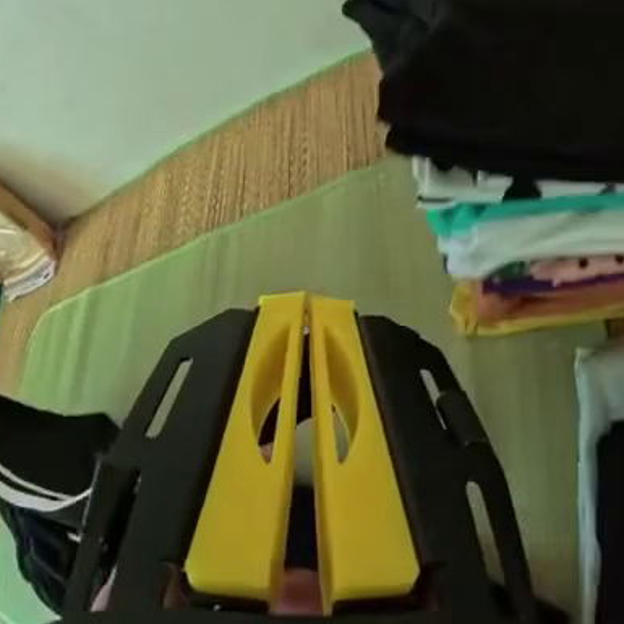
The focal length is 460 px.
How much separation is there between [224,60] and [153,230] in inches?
12.23

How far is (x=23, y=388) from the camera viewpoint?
2.834 ft

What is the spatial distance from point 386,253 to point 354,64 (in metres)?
0.347

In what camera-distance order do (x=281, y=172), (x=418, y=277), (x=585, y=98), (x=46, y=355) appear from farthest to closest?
(x=46, y=355)
(x=281, y=172)
(x=418, y=277)
(x=585, y=98)

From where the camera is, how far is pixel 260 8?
0.571 metres

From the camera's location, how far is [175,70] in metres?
0.665

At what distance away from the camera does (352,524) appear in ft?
0.220

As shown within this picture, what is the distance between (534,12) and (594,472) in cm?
27.8

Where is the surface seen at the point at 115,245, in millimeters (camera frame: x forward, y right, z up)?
(821, -375, 127)

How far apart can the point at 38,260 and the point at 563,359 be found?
109.8 cm

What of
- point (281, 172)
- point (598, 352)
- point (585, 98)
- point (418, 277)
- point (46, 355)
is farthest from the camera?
point (46, 355)

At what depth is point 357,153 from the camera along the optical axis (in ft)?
1.813

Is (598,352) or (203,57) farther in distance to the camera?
(203,57)

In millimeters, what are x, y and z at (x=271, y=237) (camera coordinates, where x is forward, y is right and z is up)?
(582, -52, 96)

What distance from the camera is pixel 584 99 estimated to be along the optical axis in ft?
0.573

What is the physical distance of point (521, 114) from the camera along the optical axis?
17.6 centimetres

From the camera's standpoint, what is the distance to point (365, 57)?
2.035 feet

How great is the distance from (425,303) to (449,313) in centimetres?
2.8

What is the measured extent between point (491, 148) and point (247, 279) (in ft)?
1.413

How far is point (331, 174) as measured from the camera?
0.565 metres

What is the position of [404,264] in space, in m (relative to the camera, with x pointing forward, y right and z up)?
(0.455, 0.093, 0.047)

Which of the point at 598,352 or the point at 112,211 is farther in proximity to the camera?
the point at 112,211

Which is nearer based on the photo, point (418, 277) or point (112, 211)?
point (418, 277)
